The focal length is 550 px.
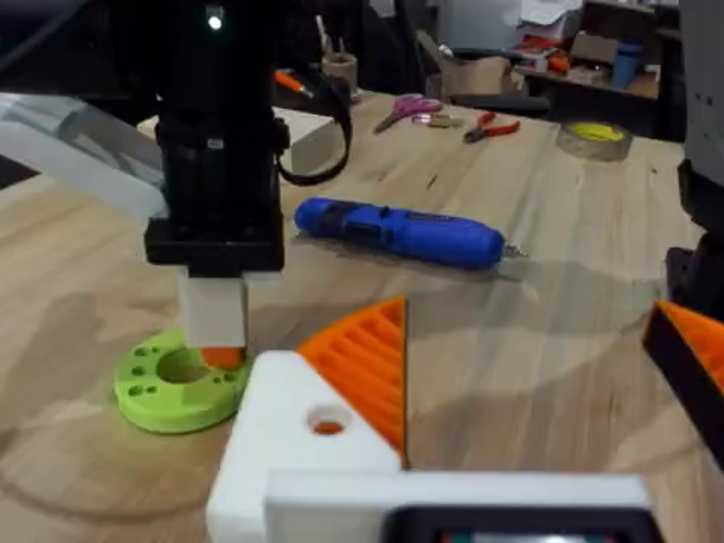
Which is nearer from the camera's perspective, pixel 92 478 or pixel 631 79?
pixel 92 478

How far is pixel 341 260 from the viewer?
52.9cm

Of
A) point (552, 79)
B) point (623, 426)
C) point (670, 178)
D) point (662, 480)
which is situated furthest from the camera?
point (552, 79)

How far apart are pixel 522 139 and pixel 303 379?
2.565 feet

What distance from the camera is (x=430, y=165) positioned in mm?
739

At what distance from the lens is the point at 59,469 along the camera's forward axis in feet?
1.081

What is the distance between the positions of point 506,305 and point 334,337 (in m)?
0.336

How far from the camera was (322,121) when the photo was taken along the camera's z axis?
0.711 m

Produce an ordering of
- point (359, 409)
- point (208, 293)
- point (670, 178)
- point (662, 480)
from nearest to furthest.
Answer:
point (359, 409)
point (208, 293)
point (662, 480)
point (670, 178)

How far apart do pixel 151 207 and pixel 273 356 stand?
0.526 feet

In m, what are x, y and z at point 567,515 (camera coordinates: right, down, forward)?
(0.035, 0.042, 0.092)

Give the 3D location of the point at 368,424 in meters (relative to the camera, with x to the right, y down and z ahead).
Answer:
(0.002, 0.037, 0.133)

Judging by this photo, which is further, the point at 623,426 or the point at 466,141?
the point at 466,141

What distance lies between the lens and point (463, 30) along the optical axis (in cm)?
208.8

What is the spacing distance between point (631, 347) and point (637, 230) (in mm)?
224

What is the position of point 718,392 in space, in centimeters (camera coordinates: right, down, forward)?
(9.9, 3.4, 14.6)

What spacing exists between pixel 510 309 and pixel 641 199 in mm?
323

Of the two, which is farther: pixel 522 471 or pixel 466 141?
pixel 466 141

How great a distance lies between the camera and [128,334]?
0.432 meters

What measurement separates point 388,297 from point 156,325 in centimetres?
18.9

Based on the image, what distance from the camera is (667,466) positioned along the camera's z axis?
33.5cm

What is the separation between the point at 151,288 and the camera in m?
0.483

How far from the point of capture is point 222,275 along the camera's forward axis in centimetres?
28.2
